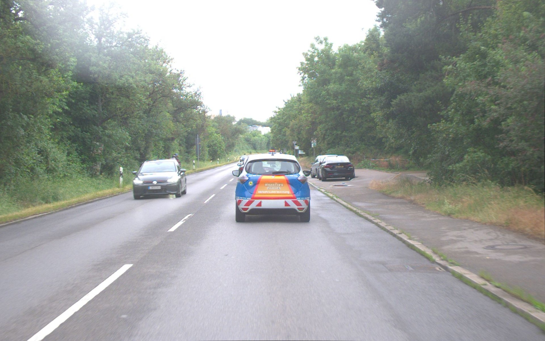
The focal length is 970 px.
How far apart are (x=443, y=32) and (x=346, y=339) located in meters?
25.0

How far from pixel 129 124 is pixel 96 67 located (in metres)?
4.45

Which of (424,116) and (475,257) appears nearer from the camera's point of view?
(475,257)

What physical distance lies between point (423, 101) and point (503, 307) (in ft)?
61.3

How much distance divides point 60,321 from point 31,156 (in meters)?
30.9

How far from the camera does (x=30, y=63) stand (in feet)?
119

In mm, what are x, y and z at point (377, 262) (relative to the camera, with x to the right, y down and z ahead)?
(1569, 1385, 14267)

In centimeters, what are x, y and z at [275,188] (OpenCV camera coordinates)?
(10, 46, 2100)

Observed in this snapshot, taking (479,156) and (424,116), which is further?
(424,116)

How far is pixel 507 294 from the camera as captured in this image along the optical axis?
413 inches

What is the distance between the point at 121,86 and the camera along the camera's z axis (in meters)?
52.2

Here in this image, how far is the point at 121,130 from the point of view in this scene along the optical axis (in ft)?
176

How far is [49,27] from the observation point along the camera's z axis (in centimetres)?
3447

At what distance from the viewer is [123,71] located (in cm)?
5722

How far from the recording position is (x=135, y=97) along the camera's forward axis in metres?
57.6

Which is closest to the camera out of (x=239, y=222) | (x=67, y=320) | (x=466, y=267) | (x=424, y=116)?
(x=67, y=320)

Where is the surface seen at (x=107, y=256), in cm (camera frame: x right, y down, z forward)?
(-248, 135, 1480)

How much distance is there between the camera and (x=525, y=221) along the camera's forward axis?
17812 millimetres

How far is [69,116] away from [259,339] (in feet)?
141

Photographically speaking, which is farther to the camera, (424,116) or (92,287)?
(424,116)

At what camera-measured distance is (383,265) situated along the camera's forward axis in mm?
13579

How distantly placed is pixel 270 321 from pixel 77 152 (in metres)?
43.6

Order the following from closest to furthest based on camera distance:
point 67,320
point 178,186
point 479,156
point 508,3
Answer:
point 67,320, point 479,156, point 508,3, point 178,186
